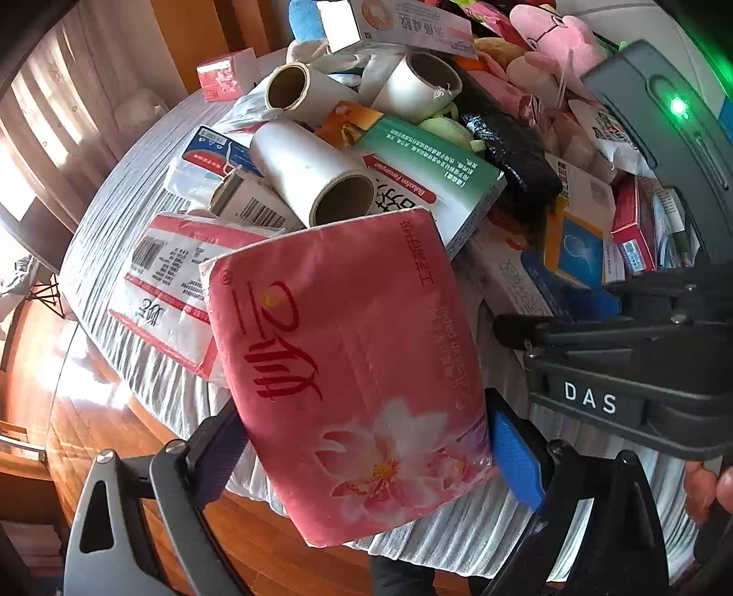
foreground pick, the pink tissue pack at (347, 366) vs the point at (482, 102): the pink tissue pack at (347, 366)
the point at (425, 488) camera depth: 0.087 m
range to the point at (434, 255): 0.095 m
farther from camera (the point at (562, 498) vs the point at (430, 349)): the point at (430, 349)
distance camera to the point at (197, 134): 0.149 m
